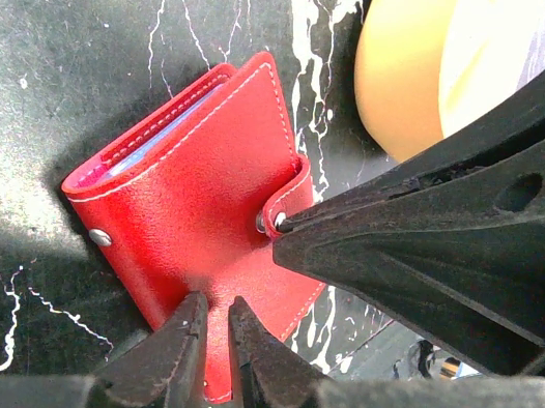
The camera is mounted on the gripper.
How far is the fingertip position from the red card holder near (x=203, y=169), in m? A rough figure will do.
0.05
